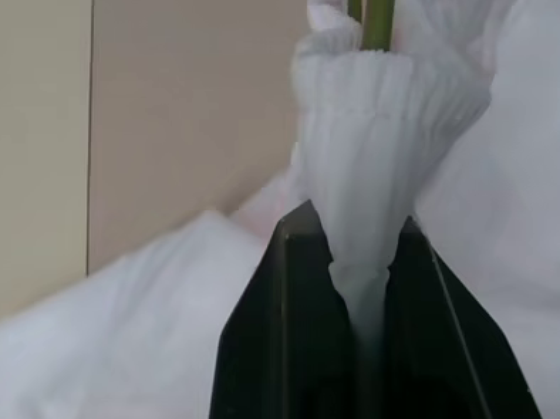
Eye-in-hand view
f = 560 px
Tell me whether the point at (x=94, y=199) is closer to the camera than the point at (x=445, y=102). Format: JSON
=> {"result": false}
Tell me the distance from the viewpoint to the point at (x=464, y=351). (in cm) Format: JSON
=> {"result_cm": 6.2}
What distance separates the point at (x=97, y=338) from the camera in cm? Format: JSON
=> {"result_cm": 24.1}
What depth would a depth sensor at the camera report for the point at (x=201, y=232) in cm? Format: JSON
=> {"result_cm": 23.6}
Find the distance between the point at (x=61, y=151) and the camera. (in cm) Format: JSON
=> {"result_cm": 28.4}
